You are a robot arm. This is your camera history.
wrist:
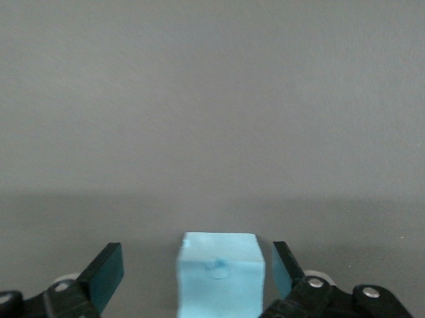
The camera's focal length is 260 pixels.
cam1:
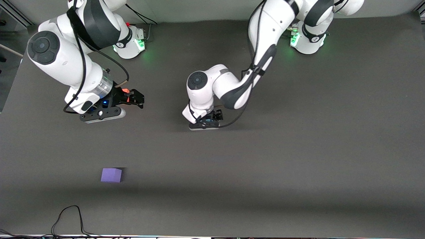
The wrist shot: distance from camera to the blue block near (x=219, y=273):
187mm
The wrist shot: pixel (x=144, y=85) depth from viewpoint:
229mm
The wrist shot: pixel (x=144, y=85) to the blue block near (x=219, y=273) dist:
168mm
